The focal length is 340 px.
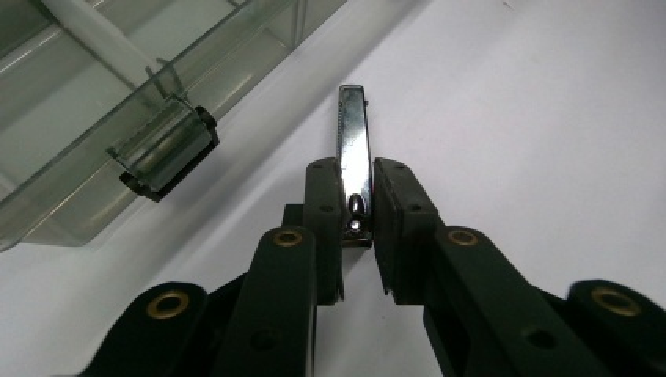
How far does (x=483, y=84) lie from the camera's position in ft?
0.452

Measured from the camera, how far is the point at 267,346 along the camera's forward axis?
45 mm

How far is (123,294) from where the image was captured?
10.0cm

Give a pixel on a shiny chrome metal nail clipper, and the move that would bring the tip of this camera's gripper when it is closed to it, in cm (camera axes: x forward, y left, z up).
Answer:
[355, 157], offset (-0.9, 0.3, 1.1)

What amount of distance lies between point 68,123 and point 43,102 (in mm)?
11

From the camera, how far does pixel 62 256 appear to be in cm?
10.0

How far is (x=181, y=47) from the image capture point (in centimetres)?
12.0

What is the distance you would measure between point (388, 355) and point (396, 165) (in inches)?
2.39

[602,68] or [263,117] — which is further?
[602,68]

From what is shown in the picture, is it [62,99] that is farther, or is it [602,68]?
[602,68]

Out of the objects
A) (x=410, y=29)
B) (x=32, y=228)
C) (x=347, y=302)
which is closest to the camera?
(x=32, y=228)

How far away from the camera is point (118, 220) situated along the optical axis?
0.104 metres

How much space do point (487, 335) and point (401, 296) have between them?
30 millimetres

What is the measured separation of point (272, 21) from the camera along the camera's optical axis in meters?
0.098

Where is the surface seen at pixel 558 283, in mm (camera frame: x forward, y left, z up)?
(122, -81, -34)

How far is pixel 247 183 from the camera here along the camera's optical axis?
0.372 feet

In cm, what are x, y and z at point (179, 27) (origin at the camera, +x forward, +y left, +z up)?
(12.2, 5.5, 5.8)

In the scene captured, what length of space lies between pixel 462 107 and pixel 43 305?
153 millimetres
